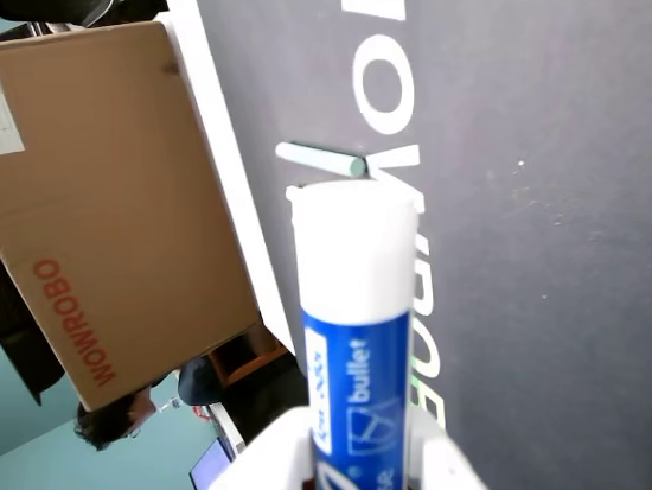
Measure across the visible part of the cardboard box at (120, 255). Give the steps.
Real size ~ 39.6 cm
Edges: (49, 34), (160, 376)
Size in the image = sqrt((160 - 49)**2 + (376 - 34)**2) = 360 px
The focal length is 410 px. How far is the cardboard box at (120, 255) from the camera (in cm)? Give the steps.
Depth = focal length * real size / size in the image = 410 * 39.6 / 360 = 45.1 cm
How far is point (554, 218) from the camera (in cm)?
12.8
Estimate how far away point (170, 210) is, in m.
0.481
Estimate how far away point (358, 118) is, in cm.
19.1
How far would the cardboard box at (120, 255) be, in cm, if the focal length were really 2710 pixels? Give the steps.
Depth = focal length * real size / size in the image = 2710 * 39.6 / 360 = 298.1 cm
